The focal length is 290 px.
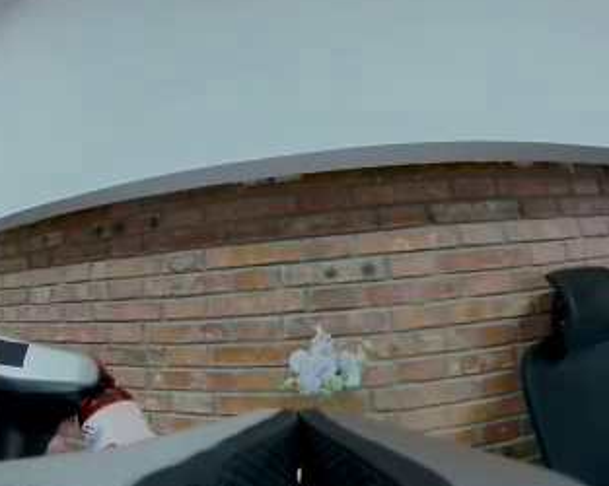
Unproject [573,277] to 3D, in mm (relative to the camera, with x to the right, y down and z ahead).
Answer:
(554, 61, 479)

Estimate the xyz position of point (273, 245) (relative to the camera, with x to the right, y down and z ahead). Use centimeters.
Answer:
(-7.3, 0.7, 68.1)

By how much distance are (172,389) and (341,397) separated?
412mm

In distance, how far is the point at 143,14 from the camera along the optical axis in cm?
72.9

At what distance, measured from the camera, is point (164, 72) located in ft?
2.150

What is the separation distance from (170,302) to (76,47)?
92.9 centimetres

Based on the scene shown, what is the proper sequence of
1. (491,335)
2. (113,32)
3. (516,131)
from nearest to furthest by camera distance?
(516,131) → (491,335) → (113,32)

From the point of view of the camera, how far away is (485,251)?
62.6 cm

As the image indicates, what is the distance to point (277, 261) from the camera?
2.206ft

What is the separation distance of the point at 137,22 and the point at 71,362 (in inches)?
40.14

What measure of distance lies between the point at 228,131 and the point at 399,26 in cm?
48.6

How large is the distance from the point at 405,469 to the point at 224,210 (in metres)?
0.702

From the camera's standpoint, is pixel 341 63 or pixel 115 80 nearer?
pixel 341 63

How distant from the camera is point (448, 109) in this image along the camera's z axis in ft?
1.818

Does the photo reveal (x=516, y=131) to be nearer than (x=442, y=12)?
Yes

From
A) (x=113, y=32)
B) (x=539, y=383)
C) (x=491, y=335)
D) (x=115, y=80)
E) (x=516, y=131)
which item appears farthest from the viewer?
(x=113, y=32)

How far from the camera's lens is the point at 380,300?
0.630m

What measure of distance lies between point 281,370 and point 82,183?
66.2cm

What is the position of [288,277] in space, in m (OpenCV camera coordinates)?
(-0.035, 0.078, 0.662)

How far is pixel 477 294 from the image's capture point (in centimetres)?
60.9

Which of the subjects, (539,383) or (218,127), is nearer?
(539,383)

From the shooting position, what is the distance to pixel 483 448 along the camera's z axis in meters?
0.530

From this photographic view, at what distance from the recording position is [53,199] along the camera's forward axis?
2.056 feet
